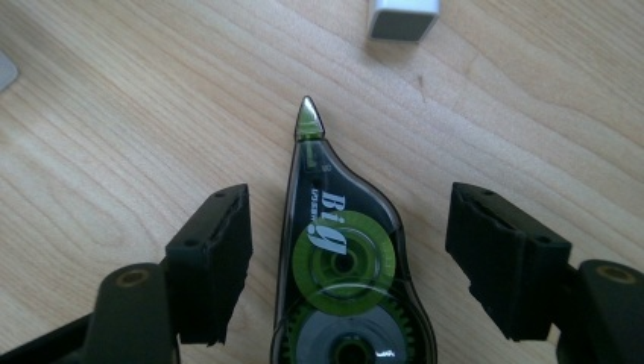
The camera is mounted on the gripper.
The spot at (307, 109) lies at roughly 4.0 in from the camera.
Measured point to point, the spot at (401, 185) and the correction tape dispenser at (345, 273) are 1.5 in apart.
The actual distance between the spot at (75, 141) and the spot at (307, 109) is close to 3.2 in.
In the depth comparison of the correction tape dispenser at (345, 273) and the spot at (88, 94), the closer one is the correction tape dispenser at (345, 273).
The 3D distance between the spot at (44, 119) and the spot at (85, 225) comes to 1.6 in.
The estimated depth of the spot at (447, 275) from the camera is 4.4 in.
